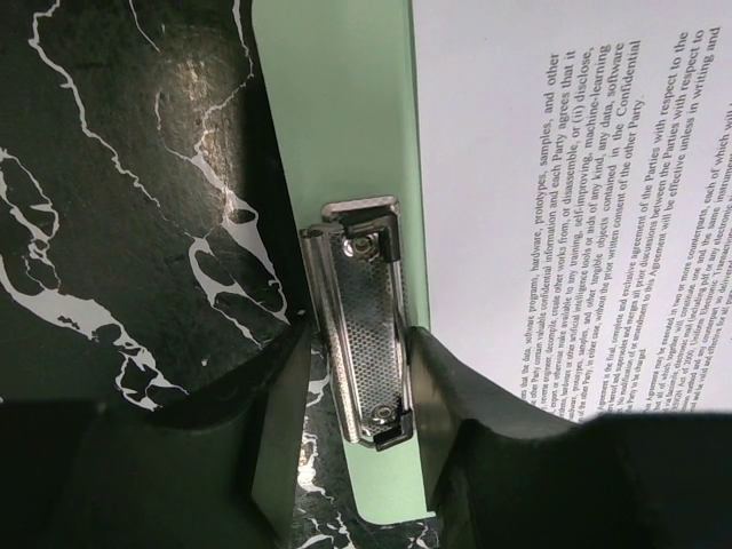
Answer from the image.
Turned a quarter turn counterclockwise, would the metal clip sit above the printed file in the picture?
no
To swap the places of the printed file and the metal clip, which way in the image must the printed file move, left or right?
left
